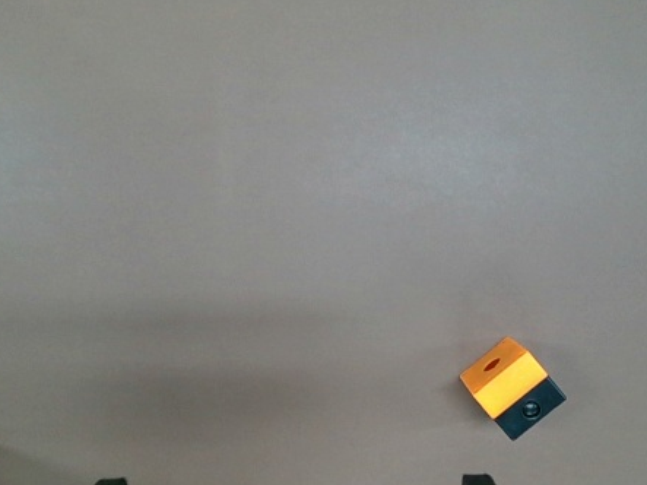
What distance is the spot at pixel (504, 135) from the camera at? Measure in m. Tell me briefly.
About 0.619 meters from the camera.

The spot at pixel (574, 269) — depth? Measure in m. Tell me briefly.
Somewhere near 0.622 meters.

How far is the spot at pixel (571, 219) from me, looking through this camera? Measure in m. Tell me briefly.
0.620 meters.

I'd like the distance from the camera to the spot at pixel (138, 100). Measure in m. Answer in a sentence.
The depth is 0.634 meters.

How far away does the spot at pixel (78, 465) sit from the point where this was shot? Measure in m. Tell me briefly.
Estimated at 0.657 meters.

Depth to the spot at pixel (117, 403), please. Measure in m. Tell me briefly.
0.651 meters, roughly.

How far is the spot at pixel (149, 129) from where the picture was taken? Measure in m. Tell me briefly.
Roughly 0.635 meters from the viewpoint.

